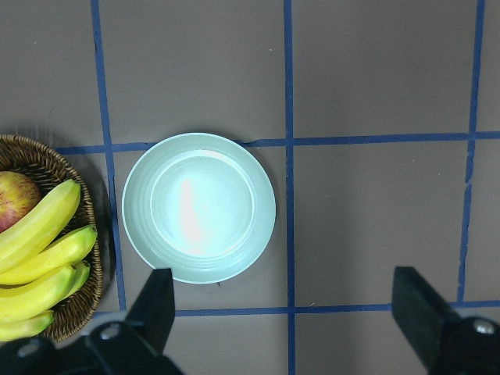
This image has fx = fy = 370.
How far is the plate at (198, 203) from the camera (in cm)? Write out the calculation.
True size ≈ 19.6 cm
Edge pixels: (130, 173), (267, 242)
Size in pixels = √((267 - 130)² + (242 - 173)²) = 153 px
Distance from the camera = focal length × true size / size in pixels = 370 × 19.6 / 153 = 47.4 cm
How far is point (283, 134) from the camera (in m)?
0.475
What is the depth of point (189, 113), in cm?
47.1
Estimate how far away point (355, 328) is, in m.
0.523
